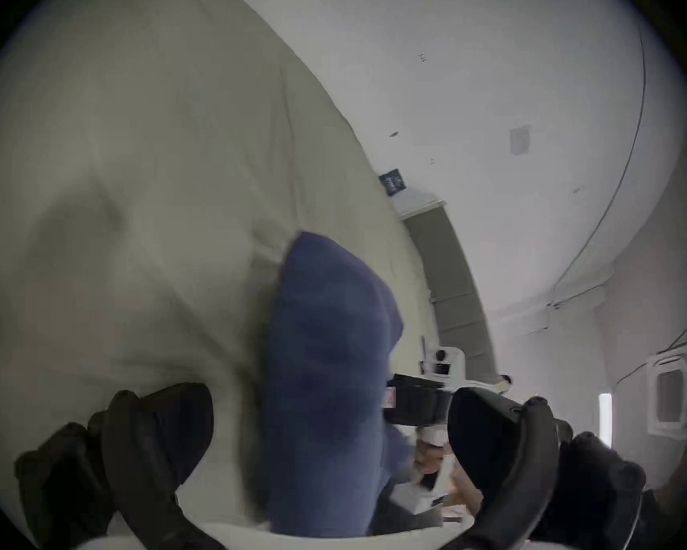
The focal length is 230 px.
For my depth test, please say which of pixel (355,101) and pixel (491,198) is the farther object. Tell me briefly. Pixel (491,198) is the more distant one.
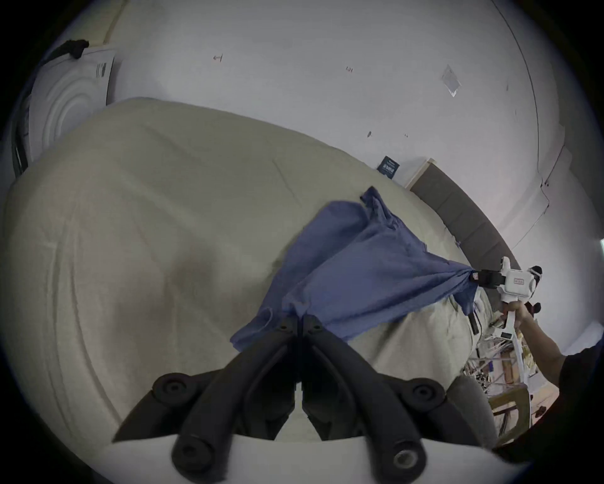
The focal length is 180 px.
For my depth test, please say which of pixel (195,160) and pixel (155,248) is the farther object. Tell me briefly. Pixel (195,160) is the more distant one.
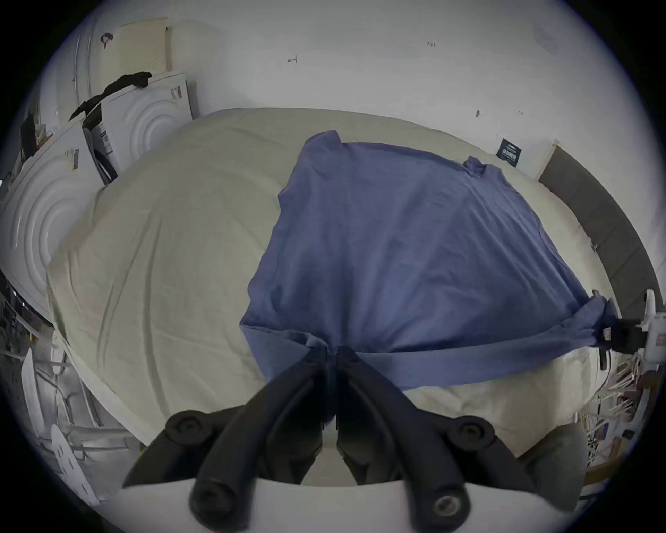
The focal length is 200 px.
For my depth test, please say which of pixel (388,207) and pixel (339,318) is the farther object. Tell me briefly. Pixel (388,207) is the more distant one.
